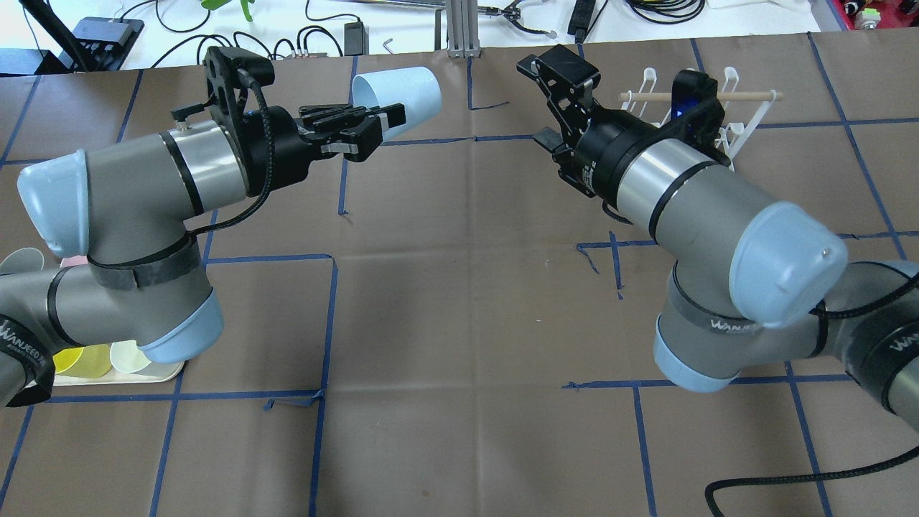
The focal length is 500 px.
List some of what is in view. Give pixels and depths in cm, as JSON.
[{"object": "aluminium frame post", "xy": [463, 42], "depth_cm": 103.2}, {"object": "black power adapter", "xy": [356, 37], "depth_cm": 120.4}, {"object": "grey claw tool", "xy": [512, 12], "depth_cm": 120.9}]
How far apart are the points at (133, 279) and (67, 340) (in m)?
0.101
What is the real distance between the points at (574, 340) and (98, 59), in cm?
130.5
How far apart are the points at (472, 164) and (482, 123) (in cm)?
9.9
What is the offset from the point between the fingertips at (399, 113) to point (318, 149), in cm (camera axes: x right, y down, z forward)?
-6.6, 5.8, -8.3
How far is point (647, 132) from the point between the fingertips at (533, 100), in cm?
16.4
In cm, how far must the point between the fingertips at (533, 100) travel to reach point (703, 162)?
22.0
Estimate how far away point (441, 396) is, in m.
0.783
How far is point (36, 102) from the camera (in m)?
1.093
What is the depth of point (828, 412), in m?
0.745
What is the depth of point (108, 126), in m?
1.049
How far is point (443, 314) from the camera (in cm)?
83.9
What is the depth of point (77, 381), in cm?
81.4
